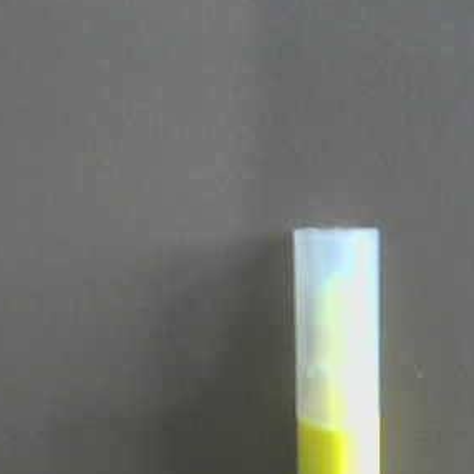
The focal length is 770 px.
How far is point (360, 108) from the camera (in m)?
0.144
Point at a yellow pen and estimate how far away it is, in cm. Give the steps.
Pixel: (337, 259)
Opposite edges: (299, 454), (378, 454)
Apparent size = 378 - 299 = 79 px
Real size ~ 1.4 cm
Depth = focal length * real size / apparent size = 770 * 1.4 / 79 = 13.6 cm
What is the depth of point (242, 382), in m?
0.149
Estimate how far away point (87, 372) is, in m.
0.150
